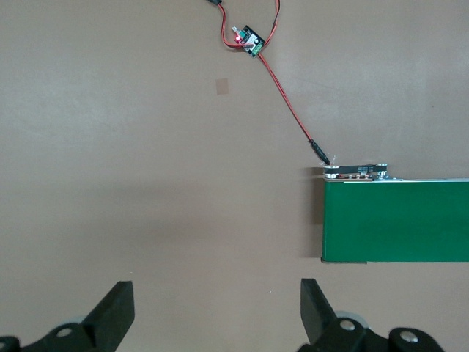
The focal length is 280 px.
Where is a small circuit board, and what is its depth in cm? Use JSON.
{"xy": [246, 37], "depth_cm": 52.5}
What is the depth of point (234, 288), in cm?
61.1
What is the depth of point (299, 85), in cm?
54.1
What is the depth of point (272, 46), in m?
0.53
